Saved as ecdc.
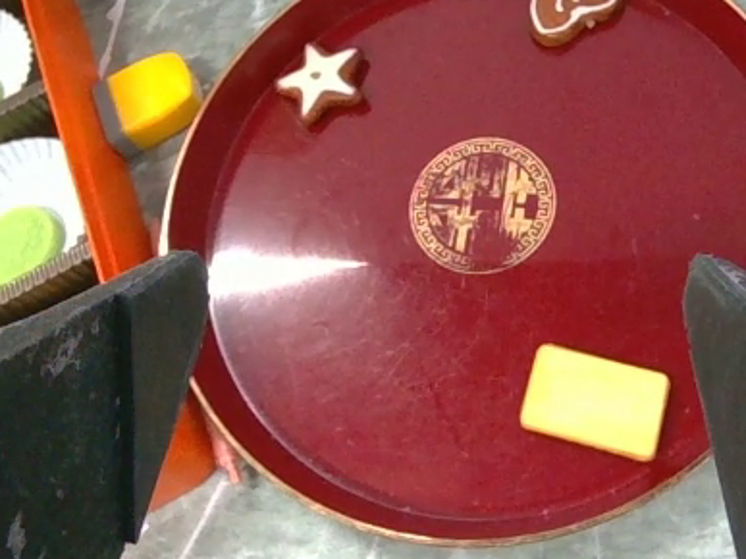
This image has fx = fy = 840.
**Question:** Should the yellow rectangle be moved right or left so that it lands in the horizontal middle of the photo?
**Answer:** left

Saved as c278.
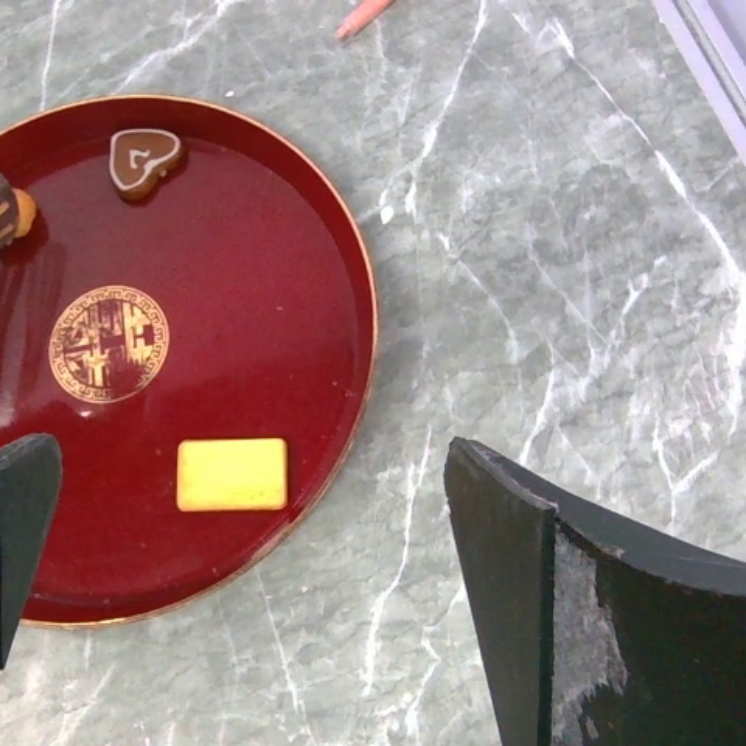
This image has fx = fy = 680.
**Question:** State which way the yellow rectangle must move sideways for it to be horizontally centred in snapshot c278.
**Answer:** right

